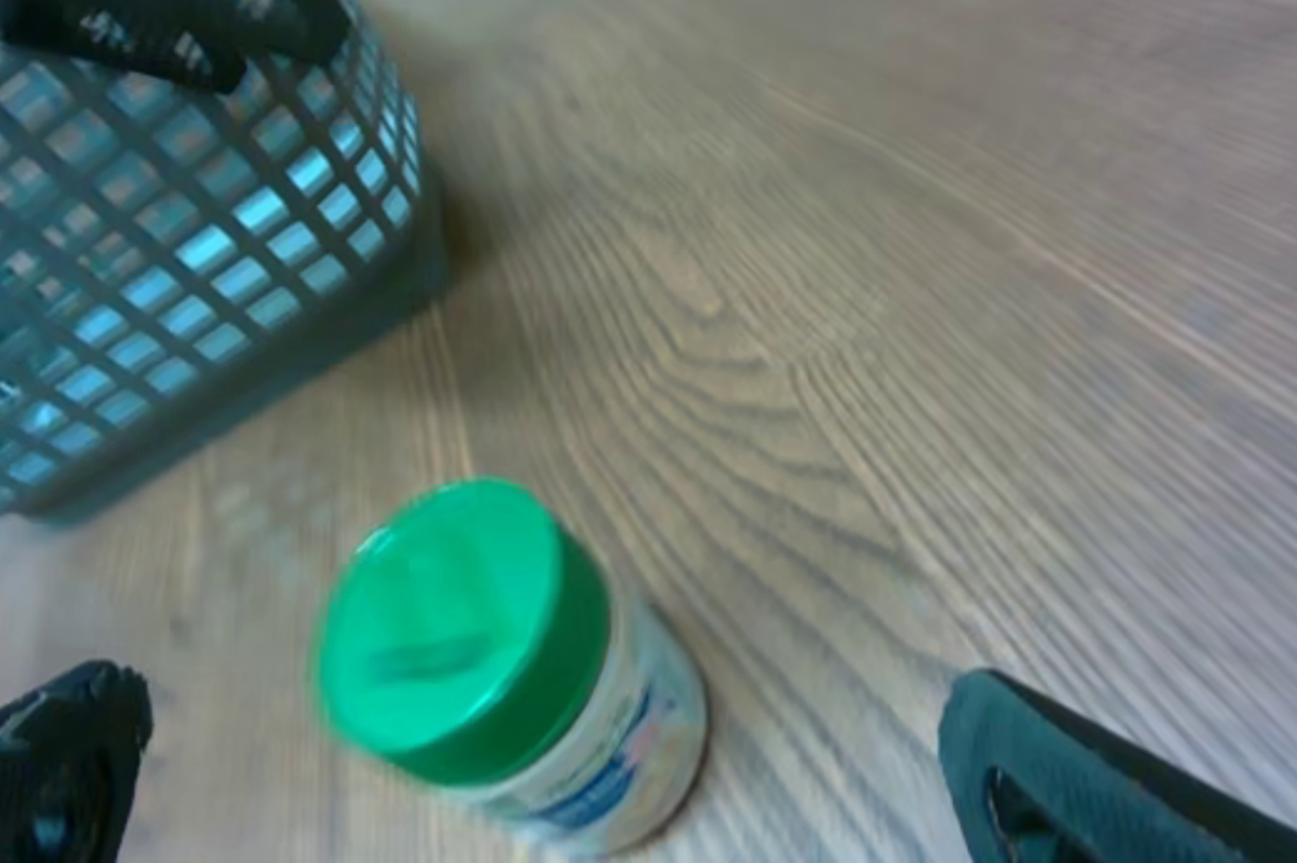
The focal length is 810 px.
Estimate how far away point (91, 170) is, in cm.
34.8
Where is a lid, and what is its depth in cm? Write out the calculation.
Location: (460, 647)
Endpoints: (398, 764), (536, 501)
Size in the image = sqrt((536 - 398)^2 + (764 - 501)^2) = 297 px
Real size: about 6.1 cm
Depth = focal length * real size / size in the image = 810 * 6.1 / 297 = 16.6 cm
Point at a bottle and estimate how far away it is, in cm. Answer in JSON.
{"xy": [505, 674], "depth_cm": 15.9}
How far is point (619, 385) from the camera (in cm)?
32.6
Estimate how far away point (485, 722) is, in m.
0.158
